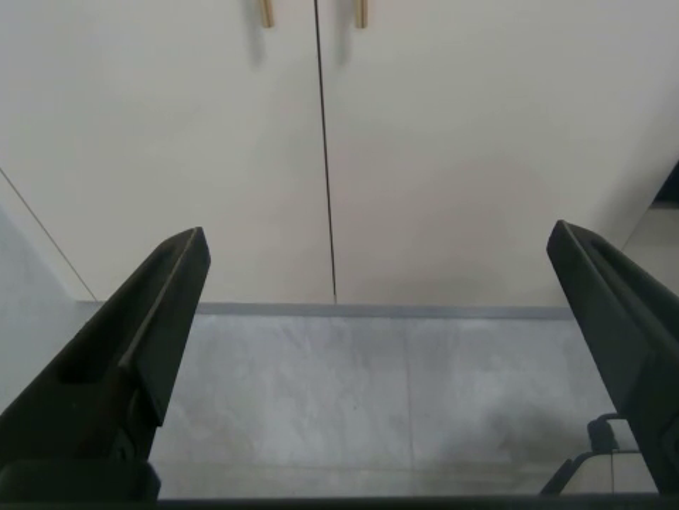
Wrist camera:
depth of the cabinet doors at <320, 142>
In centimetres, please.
From the viewpoint of this photo, the cabinet doors at <320, 142> is 50.6 cm away.
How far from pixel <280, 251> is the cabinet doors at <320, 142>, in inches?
The direct distance between the cabinet doors at <320, 142> and pixel <280, 251> works out to 7.3 in.
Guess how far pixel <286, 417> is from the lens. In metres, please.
Looking through the camera, pixel <286, 417> is about 0.708 m away.
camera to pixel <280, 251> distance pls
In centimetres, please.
From the lens, pixel <280, 251> is about 63.6 cm away.
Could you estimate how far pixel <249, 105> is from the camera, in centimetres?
In camera coordinates, pixel <249, 105> has a depth of 47.4 cm.
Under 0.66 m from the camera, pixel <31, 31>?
Yes.
